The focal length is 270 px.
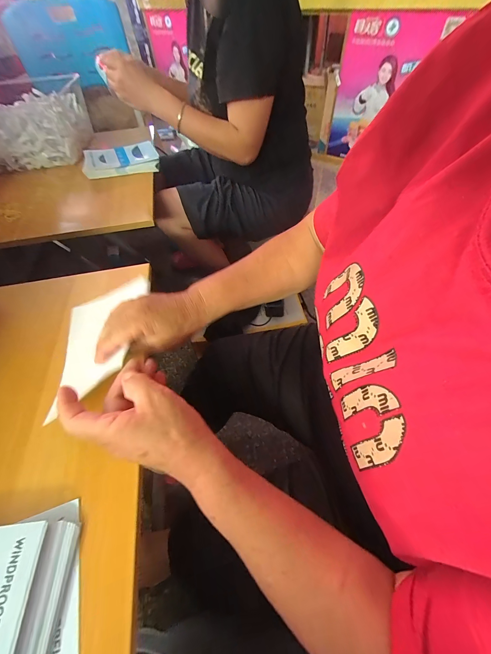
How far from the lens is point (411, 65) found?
1.526 metres

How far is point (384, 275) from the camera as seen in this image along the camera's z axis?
188mm

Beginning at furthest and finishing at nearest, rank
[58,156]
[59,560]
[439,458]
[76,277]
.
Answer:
[58,156]
[76,277]
[59,560]
[439,458]

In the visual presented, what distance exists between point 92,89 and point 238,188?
862mm

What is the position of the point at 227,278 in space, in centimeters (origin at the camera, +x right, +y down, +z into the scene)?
(-2.1, -5.5, 30.9)

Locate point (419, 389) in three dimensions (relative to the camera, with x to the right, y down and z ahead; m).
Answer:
(0.094, 0.034, 0.146)

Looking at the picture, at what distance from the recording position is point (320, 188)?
1.979 m

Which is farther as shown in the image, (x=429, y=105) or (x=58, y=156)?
(x=58, y=156)

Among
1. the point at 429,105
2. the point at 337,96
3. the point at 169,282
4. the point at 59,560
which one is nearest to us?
the point at 429,105

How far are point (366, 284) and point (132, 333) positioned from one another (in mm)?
214

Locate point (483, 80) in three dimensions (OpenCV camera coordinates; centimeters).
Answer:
(13.3, -13.8, 15.6)

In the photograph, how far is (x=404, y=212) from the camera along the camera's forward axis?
0.591 feet

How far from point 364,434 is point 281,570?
0.101 meters

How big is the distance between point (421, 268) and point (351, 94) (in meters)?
2.244

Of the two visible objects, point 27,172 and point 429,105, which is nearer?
point 429,105

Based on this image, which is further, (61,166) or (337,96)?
(337,96)

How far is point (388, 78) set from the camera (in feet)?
5.440

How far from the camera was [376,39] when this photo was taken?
158.2 centimetres

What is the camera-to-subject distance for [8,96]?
842mm

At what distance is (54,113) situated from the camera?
69.5 centimetres

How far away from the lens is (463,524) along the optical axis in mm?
115

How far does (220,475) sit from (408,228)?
0.689 feet

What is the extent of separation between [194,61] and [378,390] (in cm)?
92.4
